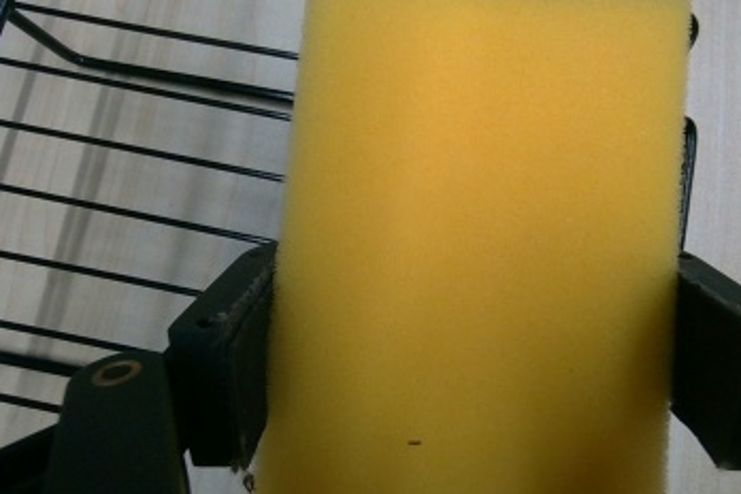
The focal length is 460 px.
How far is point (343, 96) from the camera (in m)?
0.073
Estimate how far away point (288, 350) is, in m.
0.077
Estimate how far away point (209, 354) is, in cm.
6.5
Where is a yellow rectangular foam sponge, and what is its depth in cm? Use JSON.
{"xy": [475, 280], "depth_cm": 7.3}
